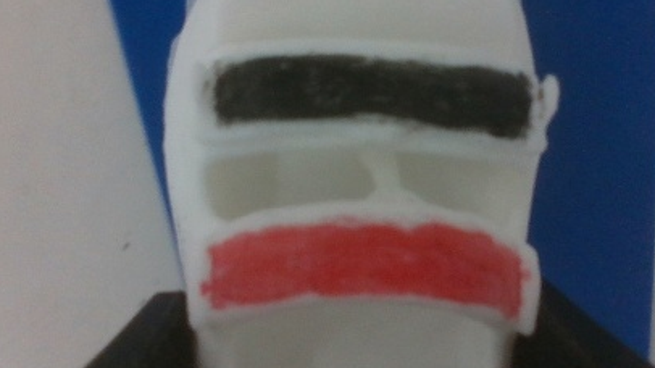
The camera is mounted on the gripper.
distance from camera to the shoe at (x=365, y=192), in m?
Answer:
I'd say 0.094 metres.
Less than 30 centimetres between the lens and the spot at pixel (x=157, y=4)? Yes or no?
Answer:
Yes
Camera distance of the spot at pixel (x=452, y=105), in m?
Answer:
The depth is 0.094 metres.
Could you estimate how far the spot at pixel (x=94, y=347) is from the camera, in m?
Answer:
0.176 metres from the camera.
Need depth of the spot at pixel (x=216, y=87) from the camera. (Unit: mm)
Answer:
It's 92 millimetres away.
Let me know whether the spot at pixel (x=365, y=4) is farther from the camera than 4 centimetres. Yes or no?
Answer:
Yes
